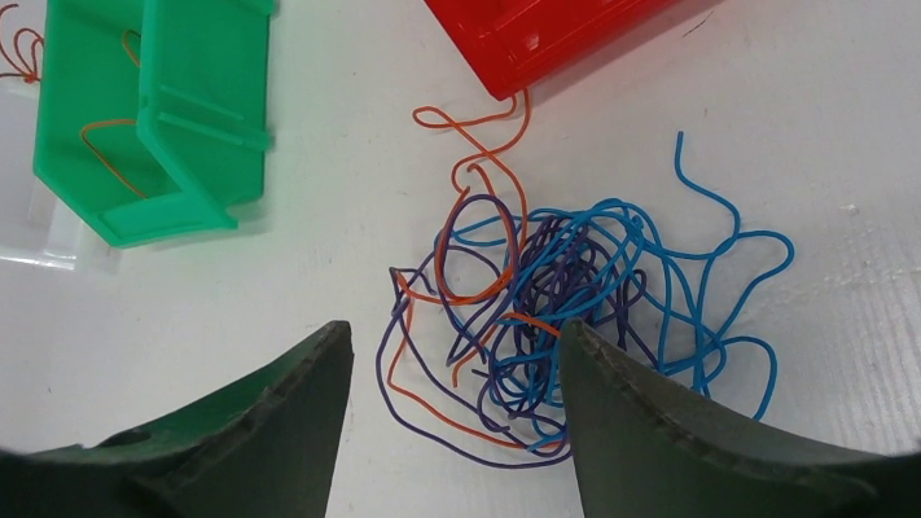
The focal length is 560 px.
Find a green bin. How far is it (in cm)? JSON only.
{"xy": [187, 20], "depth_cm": 29.6}
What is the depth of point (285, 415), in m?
0.091
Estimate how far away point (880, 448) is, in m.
0.177
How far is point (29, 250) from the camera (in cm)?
38.2
